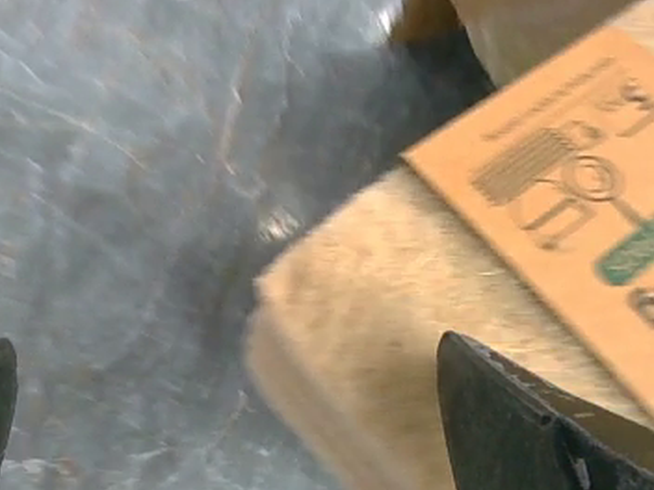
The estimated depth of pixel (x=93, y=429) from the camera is 29cm.
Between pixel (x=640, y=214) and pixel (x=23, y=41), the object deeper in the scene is pixel (x=23, y=41).
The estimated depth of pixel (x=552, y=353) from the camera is 18cm.
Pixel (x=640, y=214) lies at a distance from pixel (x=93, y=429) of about 22cm.
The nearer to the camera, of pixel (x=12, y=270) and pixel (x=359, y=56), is pixel (x=12, y=270).
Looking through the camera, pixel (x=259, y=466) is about 31cm away.
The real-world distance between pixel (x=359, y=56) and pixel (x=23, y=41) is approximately 16cm.
